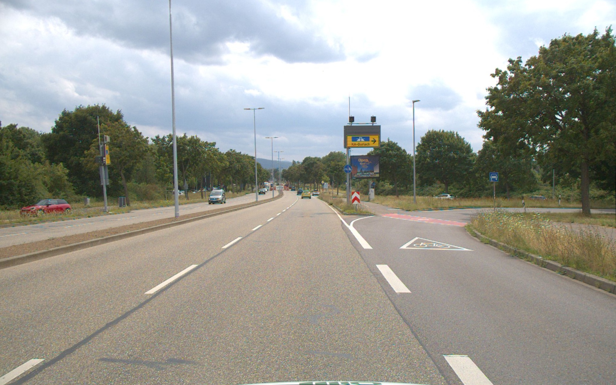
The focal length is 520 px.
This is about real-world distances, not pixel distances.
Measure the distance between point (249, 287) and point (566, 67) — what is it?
107 feet

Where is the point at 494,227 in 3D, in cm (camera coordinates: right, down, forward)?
(628, 127, 1790)

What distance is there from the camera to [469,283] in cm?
868

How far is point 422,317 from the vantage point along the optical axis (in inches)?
250

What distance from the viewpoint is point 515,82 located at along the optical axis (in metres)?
36.1

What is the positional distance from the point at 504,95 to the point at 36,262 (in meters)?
32.2

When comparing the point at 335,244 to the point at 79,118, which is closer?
the point at 335,244

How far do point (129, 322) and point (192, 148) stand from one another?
249 ft

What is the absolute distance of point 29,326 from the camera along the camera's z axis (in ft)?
19.0

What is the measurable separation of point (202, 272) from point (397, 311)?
4.25 metres

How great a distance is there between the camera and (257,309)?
6533 millimetres

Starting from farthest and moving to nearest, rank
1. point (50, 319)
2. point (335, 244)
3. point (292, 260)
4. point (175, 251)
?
point (335, 244)
point (175, 251)
point (292, 260)
point (50, 319)

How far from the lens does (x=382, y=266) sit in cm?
1059

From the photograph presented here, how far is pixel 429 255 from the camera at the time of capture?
41.1ft

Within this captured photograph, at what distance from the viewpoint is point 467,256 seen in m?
12.4

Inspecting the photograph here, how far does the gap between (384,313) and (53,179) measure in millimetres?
57965

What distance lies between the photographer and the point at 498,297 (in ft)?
24.8

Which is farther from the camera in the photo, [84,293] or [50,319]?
[84,293]

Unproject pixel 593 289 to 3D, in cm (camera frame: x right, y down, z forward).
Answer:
(446, 152, 825)

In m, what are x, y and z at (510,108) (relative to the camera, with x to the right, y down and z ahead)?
(14.13, -5.52, 37.04)

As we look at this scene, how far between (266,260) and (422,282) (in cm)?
379

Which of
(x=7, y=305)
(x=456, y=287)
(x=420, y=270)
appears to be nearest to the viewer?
(x=7, y=305)

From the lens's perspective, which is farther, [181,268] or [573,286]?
[181,268]
